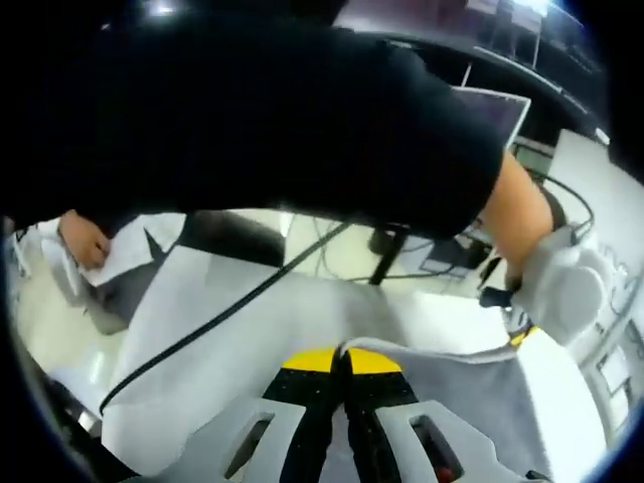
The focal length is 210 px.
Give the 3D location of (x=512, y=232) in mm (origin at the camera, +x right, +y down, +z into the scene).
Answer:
(131, -13, 118)

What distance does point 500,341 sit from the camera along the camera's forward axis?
0.30m

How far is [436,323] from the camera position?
0.29m

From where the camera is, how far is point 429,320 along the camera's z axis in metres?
0.29

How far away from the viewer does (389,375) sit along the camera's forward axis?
7.8cm

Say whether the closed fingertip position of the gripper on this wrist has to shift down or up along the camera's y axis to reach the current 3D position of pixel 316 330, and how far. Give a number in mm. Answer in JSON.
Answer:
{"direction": "down", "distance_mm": 28}

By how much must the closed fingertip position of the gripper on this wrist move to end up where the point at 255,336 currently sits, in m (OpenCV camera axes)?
(-0.087, 0.025, 0.050)

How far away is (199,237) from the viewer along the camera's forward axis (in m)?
0.51

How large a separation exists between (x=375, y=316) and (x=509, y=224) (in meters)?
0.20

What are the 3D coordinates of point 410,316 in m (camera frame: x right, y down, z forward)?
(0.108, 0.096, 0.287)

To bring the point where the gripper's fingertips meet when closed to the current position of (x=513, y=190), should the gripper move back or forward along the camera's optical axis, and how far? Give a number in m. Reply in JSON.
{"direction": "back", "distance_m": 0.028}

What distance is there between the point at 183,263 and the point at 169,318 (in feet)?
0.27

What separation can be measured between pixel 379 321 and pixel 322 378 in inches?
7.62

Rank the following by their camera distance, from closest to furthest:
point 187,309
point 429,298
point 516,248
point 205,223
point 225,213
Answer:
point 516,248
point 187,309
point 429,298
point 205,223
point 225,213

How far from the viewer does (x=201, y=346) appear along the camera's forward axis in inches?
5.64

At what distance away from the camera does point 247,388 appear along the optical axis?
0.432ft

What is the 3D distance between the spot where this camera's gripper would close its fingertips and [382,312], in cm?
15.9

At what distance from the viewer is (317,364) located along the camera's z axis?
0.09 m

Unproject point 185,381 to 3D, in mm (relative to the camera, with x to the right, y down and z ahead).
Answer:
(-116, 101, 110)

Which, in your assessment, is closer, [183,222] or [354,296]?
[354,296]

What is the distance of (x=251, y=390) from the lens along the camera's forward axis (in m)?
0.13

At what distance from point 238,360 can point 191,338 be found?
0.156 feet

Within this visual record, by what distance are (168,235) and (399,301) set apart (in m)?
0.54

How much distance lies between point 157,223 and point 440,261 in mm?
2245

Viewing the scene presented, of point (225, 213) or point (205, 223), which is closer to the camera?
point (205, 223)

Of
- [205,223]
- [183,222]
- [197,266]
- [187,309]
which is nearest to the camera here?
[187,309]

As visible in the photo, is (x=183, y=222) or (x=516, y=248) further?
(x=183, y=222)
